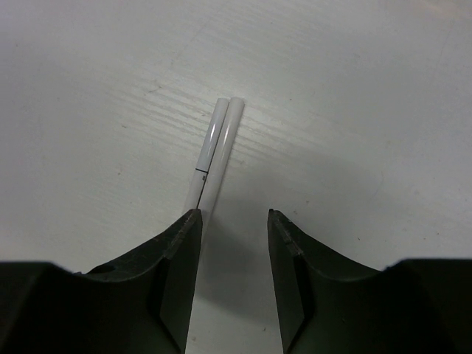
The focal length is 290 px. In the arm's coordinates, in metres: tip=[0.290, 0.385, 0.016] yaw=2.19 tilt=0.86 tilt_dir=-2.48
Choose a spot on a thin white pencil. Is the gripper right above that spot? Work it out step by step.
Thin white pencil: at (237, 103)
Going straight down, the gripper lands at: (234, 213)
Offset right in the image ≈ 0.001 m
Offset up in the image ≈ 0.060 m
Image right, in the arm's axes = (cos(yaw), sin(yaw)) = (cos(2.19), sin(2.19)) = (-0.580, 0.814)
Image up, in the arm's axes = (-sin(yaw), cos(yaw)) = (-0.814, -0.580)
Move = offset right * image right + offset up * image up = 0.001 * (-0.580, 0.814) + 0.060 * (-0.814, -0.580) = (-0.049, -0.034) m
New position = tip + move = (0.290, 0.385) + (-0.049, -0.034) = (0.241, 0.351) m
Distance to move = sqrt((-0.049)^2 + (-0.034)^2) = 0.060 m
Lined up (within 0.02 m)? 0.060 >= 0.02, so no
